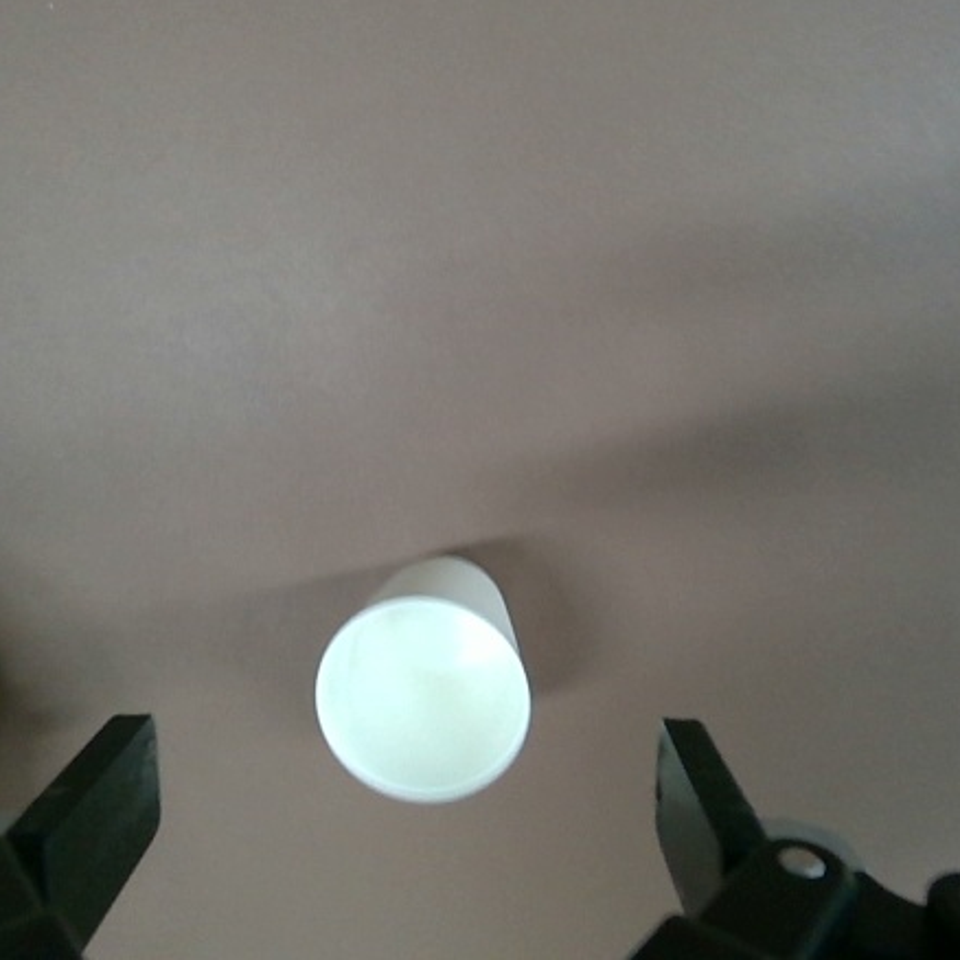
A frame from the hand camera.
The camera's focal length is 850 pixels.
- Euclidean distance to the white cup at (397,691) from fingertips: 14.4 centimeters
